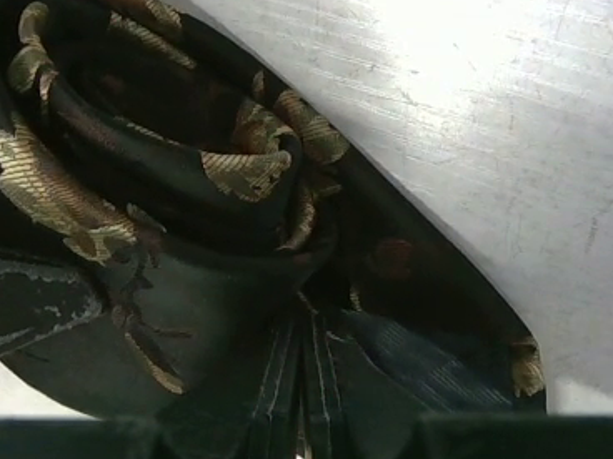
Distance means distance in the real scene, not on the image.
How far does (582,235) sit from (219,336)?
0.07m

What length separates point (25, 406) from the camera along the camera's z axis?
272 millimetres

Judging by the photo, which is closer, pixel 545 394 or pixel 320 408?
pixel 320 408

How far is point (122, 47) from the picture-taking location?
133 mm

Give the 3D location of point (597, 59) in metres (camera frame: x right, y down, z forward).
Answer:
(0.052, -0.030, 0.116)

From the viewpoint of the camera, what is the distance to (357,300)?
0.16 m

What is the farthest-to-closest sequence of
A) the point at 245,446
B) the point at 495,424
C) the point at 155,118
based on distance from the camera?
the point at 155,118, the point at 245,446, the point at 495,424

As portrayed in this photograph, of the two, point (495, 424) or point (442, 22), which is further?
point (442, 22)

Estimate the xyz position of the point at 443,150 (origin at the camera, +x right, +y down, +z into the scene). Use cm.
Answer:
(2.9, -1.7, 13.7)

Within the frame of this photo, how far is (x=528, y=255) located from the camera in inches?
5.45

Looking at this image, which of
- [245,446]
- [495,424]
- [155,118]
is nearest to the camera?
[495,424]

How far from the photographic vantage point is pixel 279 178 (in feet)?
0.39

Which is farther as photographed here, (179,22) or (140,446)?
(179,22)

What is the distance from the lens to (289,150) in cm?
12.8

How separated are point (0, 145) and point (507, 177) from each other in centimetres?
9.5

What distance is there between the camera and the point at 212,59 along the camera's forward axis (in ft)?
0.47

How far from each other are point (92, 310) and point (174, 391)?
24mm

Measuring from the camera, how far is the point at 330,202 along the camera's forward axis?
14.7 cm

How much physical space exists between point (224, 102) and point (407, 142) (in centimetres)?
4.0

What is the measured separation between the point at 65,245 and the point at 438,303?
79mm

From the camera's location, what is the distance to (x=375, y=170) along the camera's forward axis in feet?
0.48

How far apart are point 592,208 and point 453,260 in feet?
0.10

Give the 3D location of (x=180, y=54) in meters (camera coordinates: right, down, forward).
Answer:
(-0.027, -0.037, 0.138)
